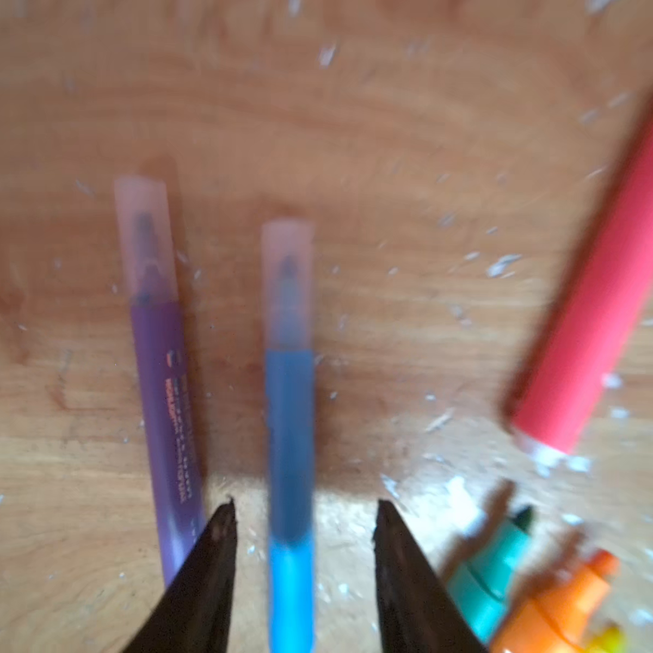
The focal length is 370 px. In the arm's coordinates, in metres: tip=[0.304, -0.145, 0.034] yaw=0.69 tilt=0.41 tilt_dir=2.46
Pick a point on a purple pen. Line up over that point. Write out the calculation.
Purple pen: pixel (164, 389)
Spot straight below the gripper: (299, 493)
Error right in the picture ≈ -0.042 m
Error up in the picture ≈ 0.028 m
Picture right, in the arm's axes = (cos(yaw), sin(yaw)) = (cos(0.69), sin(0.69)) = (0.771, 0.637)
Picture up, in the arm's axes = (-sin(yaw), cos(yaw)) = (-0.637, 0.771)
Move = error right × picture right + error up × picture up = -0.042 × (0.771, 0.637) + 0.028 × (-0.637, 0.771) = (-0.050, -0.005) m
New position = tip + move = (0.304, -0.145) + (-0.050, -0.005) = (0.254, -0.150) m
Length of the move = √((-0.050)² + (-0.005)²) = 0.050 m
Lined up before the move (within 0.02 m)? 0.050 ≥ 0.02, so no
